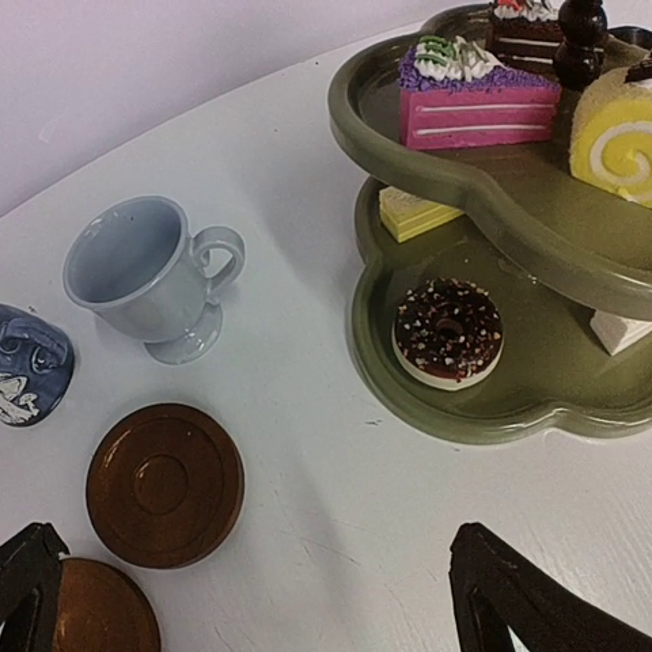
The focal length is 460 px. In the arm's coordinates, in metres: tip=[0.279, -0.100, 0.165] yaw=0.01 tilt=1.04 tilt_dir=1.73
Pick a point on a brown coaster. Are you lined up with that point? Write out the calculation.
Brown coaster: at (165, 484)
Where the gripper would land if it went straight down: (334, 574)
Offset right in the image ≈ -0.103 m
Offset up in the image ≈ 0.058 m
Image right, in the arm's axes = (cos(yaw), sin(yaw)) = (cos(0.01), sin(0.01)) = (1.000, 0.010)
Image up, in the arm's axes = (-sin(yaw), cos(yaw)) = (-0.010, 1.000)
Move = offset right · image right + offset up · image up = -0.103 · (1.000, 0.010) + 0.058 · (-0.010, 1.000) = (-0.104, 0.057) m
Goal = tip + move = (0.279, -0.100) + (-0.104, 0.057) = (0.175, -0.043) m
Distance to move = √((-0.104)² + 0.057²) = 0.119 m
Lined up (within 0.02 m)? 0.119 ≥ 0.02, so no
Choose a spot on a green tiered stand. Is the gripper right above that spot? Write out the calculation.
Green tiered stand: at (544, 374)
Where the gripper would land if it went straight down: (334, 574)
Offset right in the image ≈ 0.138 m
Offset up in the image ≈ 0.100 m
Image right, in the arm's axes = (cos(yaw), sin(yaw)) = (cos(0.01), sin(0.01)) = (1.000, 0.010)
Image up, in the arm's axes = (-sin(yaw), cos(yaw)) = (-0.010, 1.000)
Move = offset right · image right + offset up · image up = 0.138 · (1.000, 0.010) + 0.100 · (-0.010, 1.000) = (0.137, 0.101) m
Goal = tip + move = (0.279, -0.100) + (0.137, 0.101) = (0.416, 0.001) m
Distance to move = √(0.137² + 0.101²) = 0.170 m
Lined up (within 0.02 m)? 0.170 ≥ 0.02, so no
